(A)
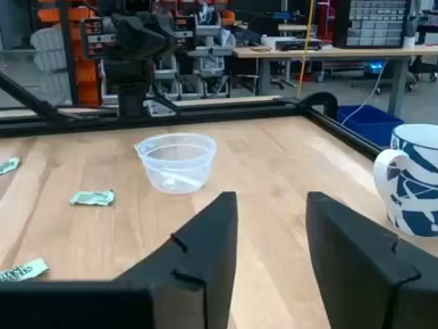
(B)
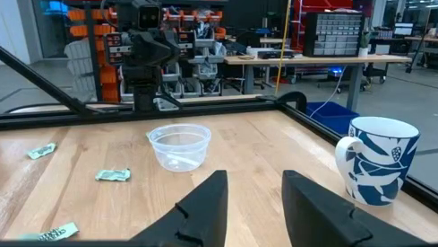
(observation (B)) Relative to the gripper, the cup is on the right.
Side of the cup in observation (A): right.
